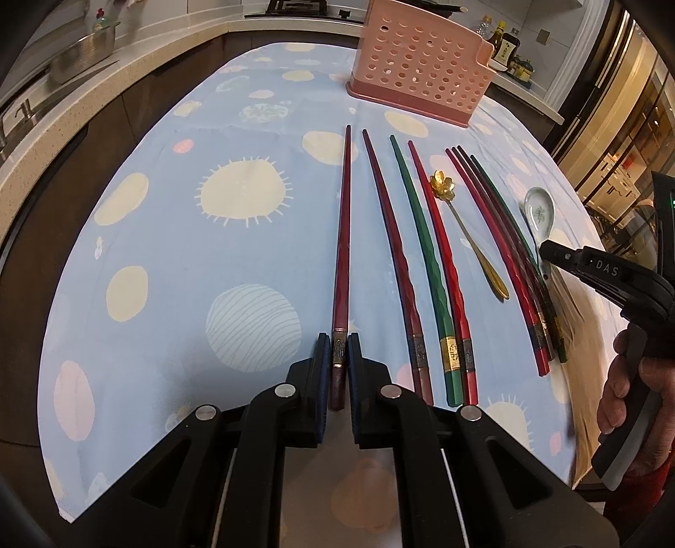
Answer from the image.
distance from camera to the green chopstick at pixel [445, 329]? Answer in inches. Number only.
5.4
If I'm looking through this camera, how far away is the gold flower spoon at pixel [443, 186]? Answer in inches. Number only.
7.8
